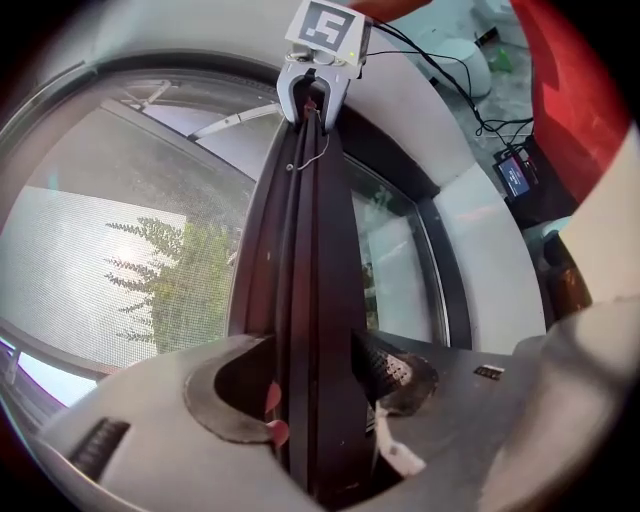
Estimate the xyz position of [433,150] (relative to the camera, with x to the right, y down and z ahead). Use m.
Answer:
(0.447, -0.410, 0.433)

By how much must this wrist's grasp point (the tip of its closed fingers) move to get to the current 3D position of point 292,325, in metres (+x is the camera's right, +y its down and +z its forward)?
(-0.025, -0.006, -0.013)

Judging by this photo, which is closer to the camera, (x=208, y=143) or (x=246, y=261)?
(x=246, y=261)

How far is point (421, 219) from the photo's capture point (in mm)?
652

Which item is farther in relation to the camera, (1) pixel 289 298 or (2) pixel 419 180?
(2) pixel 419 180

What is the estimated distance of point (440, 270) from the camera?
1.772 feet

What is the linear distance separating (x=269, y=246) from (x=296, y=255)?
0.069ft

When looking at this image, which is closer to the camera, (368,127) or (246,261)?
(246,261)

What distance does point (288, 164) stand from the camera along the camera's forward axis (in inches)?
5.49

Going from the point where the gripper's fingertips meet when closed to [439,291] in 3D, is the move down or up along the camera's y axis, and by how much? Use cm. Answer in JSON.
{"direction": "down", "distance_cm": 9.3}

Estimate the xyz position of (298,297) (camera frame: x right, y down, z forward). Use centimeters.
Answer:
(-1.3, 2.9, 10.3)

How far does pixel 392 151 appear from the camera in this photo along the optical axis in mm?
454

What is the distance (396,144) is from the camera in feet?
1.41

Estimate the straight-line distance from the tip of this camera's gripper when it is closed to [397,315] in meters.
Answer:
0.68

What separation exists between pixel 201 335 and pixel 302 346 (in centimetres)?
40.1

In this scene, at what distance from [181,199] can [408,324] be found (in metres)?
0.97

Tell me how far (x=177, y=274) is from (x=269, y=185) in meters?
0.39

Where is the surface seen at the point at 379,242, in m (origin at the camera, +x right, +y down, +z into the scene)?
(0.347, -0.078, 0.820)

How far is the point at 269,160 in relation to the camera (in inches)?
5.26

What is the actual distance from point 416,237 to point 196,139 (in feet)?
3.18

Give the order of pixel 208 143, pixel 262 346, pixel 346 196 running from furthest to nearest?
pixel 208 143, pixel 346 196, pixel 262 346

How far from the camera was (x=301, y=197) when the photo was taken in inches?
5.14

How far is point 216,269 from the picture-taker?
0.40 m

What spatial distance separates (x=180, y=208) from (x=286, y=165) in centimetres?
42.9

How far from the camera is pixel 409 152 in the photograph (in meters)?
0.45

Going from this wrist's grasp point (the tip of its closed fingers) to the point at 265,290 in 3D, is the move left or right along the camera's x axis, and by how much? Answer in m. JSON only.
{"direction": "left", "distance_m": 0.044}

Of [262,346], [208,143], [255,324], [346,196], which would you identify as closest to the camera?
[262,346]
